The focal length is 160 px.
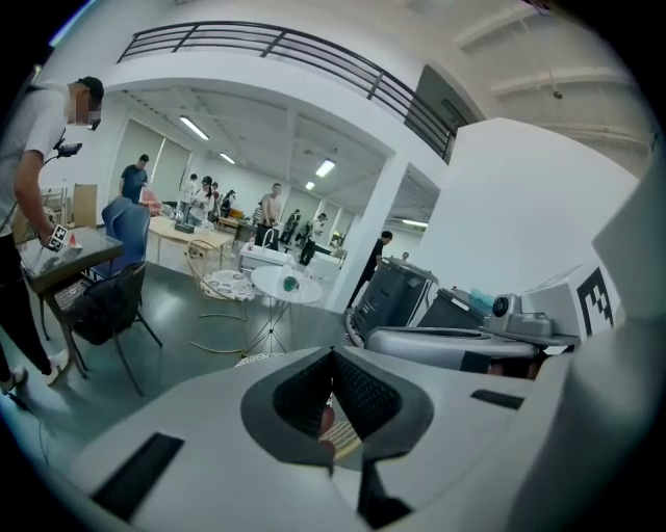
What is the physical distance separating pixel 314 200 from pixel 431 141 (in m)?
4.293

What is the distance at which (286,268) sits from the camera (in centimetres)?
102.9

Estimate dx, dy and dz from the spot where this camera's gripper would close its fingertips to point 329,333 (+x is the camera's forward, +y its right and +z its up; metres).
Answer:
(1.660, -0.036, -0.725)

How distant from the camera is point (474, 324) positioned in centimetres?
72.7

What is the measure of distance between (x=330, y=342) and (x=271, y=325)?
657mm

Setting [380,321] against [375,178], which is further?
[375,178]

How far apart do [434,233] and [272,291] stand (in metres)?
2.226

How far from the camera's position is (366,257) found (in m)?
2.083

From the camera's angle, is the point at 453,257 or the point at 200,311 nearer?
the point at 200,311

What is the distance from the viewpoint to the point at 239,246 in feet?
13.301

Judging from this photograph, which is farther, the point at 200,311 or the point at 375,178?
the point at 375,178

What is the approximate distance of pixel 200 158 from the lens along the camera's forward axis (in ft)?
13.243

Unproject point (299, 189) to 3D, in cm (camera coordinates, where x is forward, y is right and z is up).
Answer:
(526.1, -117.2, 281.1)

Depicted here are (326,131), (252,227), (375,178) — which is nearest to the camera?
(326,131)

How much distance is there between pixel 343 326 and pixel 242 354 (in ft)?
4.203

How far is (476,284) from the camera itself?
1.275m

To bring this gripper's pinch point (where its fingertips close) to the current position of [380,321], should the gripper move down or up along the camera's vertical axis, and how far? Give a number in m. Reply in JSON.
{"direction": "down", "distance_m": 0.512}

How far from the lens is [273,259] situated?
1.835 m

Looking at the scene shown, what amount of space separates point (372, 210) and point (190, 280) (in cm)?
247.3

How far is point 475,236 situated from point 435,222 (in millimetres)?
695

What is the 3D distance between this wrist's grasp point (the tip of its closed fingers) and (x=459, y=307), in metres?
1.118

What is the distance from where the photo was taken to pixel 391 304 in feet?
4.869

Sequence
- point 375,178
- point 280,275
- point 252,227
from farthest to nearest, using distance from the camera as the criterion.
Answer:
1. point 252,227
2. point 375,178
3. point 280,275

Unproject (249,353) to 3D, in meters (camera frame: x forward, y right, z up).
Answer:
(1.080, -0.660, -0.695)

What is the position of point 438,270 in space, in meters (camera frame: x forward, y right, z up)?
(1.772, 1.359, -0.044)

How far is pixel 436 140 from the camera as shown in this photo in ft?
6.189

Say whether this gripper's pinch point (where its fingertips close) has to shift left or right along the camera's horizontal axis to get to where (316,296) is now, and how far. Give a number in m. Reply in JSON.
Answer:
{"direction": "left", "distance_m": 0.105}
